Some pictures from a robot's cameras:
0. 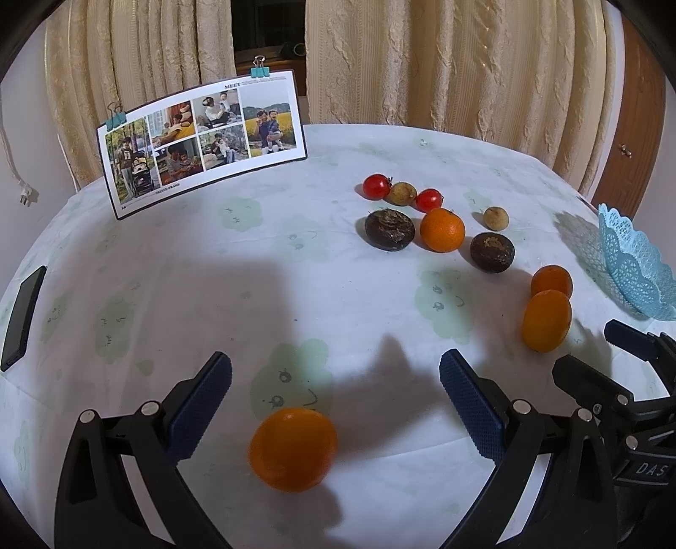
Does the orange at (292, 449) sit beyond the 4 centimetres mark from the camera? yes
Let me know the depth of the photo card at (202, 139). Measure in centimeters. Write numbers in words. twenty-eight centimetres
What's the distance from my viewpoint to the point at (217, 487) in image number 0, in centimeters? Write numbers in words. nine centimetres
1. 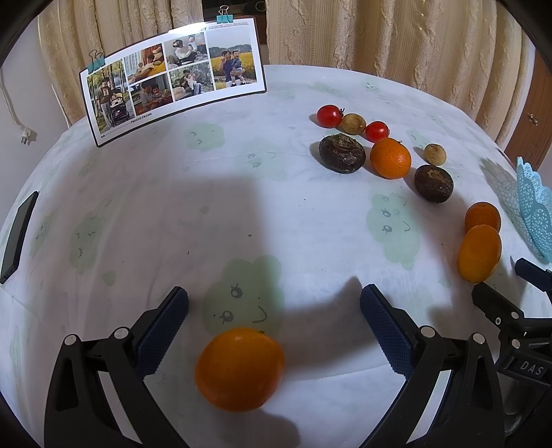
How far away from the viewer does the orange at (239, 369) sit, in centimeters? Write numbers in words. seven centimetres
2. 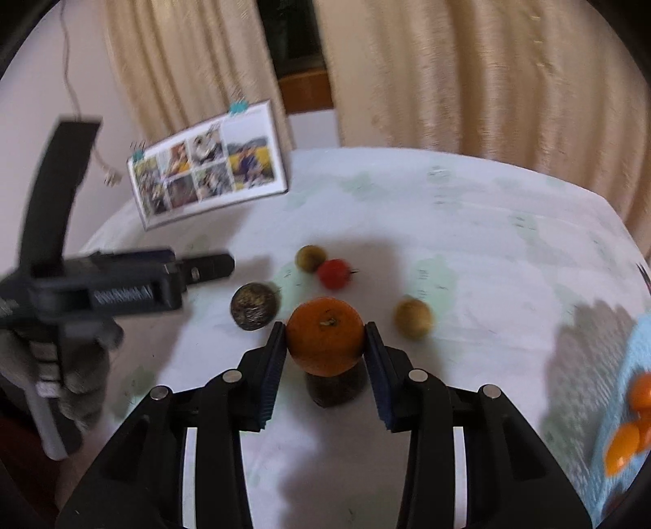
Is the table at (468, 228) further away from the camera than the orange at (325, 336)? yes
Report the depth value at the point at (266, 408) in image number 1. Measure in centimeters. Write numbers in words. eight centimetres
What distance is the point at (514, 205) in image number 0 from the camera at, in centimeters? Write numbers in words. twenty-eight centimetres
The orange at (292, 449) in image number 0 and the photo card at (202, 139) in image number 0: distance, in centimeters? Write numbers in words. thirty-five centimetres
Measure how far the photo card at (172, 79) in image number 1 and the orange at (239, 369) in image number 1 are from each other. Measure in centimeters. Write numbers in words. thirty-five centimetres
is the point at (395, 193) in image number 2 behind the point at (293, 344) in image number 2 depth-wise yes
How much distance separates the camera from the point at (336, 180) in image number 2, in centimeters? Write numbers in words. thirty-five centimetres
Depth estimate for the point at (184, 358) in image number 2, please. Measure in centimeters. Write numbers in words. eighteen centimetres
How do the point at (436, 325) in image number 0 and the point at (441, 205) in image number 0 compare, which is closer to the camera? the point at (436, 325) in image number 0
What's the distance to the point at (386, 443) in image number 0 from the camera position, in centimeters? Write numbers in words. eleven centimetres
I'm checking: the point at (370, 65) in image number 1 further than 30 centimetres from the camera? yes
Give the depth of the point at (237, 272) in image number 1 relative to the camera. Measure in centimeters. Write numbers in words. twelve centimetres
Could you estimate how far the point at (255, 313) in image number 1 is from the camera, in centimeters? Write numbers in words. eleven centimetres
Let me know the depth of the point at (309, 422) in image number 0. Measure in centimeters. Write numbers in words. ten centimetres
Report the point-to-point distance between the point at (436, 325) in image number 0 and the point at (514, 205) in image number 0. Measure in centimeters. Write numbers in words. twenty-five centimetres
